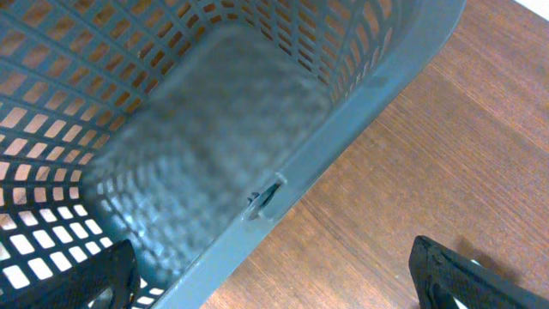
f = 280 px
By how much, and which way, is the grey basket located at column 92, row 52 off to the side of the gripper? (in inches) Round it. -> 8 to the left
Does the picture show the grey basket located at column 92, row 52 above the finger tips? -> yes
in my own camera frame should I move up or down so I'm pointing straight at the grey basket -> up
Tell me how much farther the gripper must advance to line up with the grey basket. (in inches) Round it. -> 10
